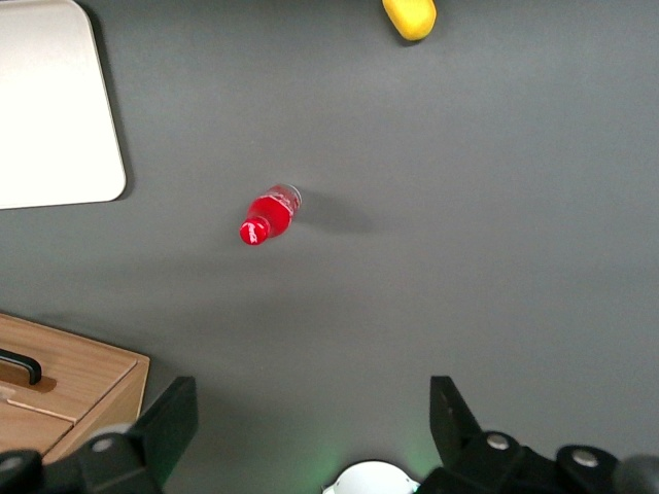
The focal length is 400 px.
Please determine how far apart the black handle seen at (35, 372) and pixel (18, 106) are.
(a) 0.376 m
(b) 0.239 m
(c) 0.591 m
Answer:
(a) 0.376 m
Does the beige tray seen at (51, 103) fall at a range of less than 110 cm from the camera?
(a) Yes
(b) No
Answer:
(a) Yes
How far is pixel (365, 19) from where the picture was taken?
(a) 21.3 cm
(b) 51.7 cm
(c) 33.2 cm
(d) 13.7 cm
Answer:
(b) 51.7 cm
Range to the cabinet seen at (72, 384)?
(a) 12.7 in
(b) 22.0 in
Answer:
(b) 22.0 in
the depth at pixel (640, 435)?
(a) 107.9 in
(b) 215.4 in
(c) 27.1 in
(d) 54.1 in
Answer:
(c) 27.1 in
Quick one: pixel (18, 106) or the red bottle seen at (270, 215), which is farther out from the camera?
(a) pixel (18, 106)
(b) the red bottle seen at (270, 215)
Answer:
(a) pixel (18, 106)
